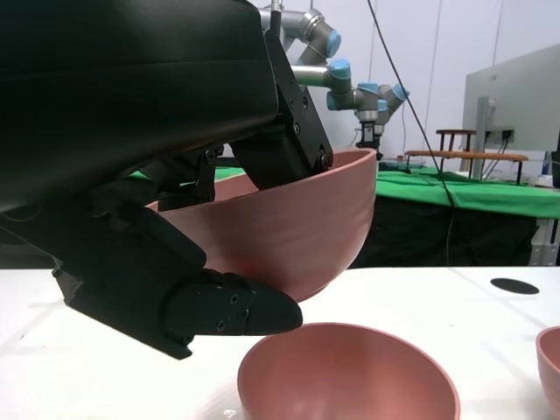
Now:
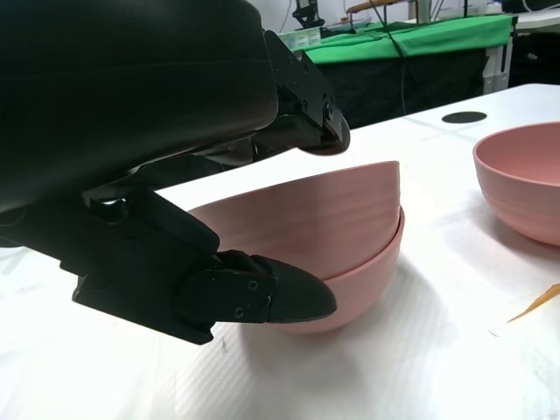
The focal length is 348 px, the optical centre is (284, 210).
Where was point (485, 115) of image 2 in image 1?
[537, 290]
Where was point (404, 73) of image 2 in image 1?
[452, 222]
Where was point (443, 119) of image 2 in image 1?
[491, 282]
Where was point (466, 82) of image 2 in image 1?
[514, 245]
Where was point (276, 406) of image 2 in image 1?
out of view
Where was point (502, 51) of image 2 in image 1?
[553, 224]
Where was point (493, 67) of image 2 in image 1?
[542, 237]
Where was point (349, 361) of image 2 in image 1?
out of view
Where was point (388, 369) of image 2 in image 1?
out of view
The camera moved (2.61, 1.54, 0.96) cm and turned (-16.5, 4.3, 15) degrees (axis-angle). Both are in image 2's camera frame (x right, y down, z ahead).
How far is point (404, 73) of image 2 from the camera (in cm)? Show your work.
In image 1: (452, 222)
Lens distortion: small
Without the rotation = (452, 222) rotated by (16.5, -4.3, -15) degrees = (413, 80)
Parallax in x = 413 - 404 = 9 px, too small to triangulate
Depth by eye ≈ 86.2 cm
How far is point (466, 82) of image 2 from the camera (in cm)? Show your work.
In image 1: (514, 245)
Lens distortion: small
Without the rotation = (514, 245) rotated by (16.5, -4.3, -15) degrees = (474, 88)
Parallax in x = 474 - 466 = 8 px, too small to triangulate
Depth by eye ≈ 91.2 cm
